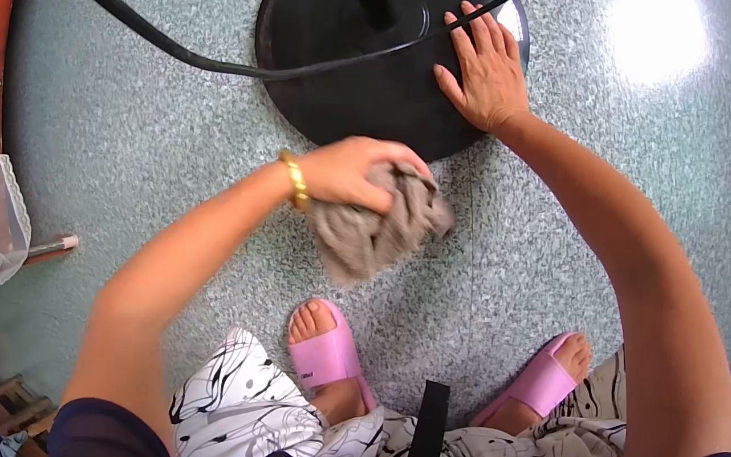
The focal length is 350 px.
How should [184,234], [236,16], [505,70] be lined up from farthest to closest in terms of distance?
[236,16], [505,70], [184,234]

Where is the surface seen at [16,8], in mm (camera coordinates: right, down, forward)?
(-1237, -870, 604)

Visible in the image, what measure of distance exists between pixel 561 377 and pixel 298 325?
1.302ft

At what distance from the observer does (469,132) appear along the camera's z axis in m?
0.465

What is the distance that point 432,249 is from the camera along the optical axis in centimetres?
46.4

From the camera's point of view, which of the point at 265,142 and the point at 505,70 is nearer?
the point at 505,70

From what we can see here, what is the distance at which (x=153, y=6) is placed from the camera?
48.1 centimetres

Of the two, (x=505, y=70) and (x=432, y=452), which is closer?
(x=432, y=452)

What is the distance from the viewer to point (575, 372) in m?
0.429

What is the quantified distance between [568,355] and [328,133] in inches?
18.33

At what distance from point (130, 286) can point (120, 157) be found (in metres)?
0.467

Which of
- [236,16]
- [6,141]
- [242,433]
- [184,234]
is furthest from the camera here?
[6,141]

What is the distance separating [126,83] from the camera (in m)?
0.527

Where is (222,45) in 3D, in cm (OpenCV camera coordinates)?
(-21.4, -29.5, 47.2)

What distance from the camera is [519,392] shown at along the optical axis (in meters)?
0.441

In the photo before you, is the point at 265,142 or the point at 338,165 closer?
the point at 338,165

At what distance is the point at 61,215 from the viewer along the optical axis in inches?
25.30

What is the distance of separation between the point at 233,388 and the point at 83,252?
67.9 cm

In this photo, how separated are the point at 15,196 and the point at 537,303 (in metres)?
0.945

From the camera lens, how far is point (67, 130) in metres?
0.589

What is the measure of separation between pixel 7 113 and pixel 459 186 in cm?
138.2

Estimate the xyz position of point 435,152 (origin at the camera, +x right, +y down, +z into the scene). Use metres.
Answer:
(0.100, -0.106, 0.483)

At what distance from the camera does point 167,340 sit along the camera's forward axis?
0.611 meters
